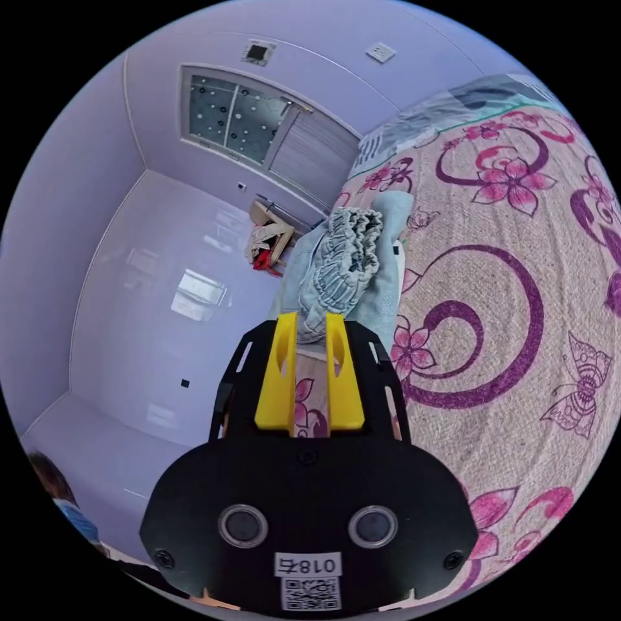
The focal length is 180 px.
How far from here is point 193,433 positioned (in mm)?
1964

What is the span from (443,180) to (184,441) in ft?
11.01

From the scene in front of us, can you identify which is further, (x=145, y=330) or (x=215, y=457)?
(x=145, y=330)

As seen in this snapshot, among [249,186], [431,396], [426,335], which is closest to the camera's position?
[431,396]

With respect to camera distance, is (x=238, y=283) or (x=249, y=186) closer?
(x=249, y=186)

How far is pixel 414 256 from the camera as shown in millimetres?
244

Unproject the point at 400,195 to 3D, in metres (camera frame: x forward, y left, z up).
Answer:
(0.211, -0.131, 0.174)

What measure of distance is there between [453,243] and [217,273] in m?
2.34

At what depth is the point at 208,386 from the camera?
2081 mm

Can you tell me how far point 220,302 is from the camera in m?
2.11

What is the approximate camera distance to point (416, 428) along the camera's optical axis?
153 millimetres

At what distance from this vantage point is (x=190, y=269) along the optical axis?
6.285 feet

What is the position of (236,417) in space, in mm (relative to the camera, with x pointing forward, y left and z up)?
(60, 28, -39)

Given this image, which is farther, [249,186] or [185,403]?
[185,403]

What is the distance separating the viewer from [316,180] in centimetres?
129.9

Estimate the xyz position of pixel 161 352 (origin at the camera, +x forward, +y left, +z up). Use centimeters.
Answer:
(180.3, 183.8, -45.4)

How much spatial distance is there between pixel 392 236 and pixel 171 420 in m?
2.98

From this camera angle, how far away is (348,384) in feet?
0.24

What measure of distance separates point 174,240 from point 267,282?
4.369 feet

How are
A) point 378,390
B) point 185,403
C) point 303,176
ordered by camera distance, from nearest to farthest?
point 378,390 < point 303,176 < point 185,403

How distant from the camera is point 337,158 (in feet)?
3.35

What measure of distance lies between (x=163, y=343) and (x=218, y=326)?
2.479ft

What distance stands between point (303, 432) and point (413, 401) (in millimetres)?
201
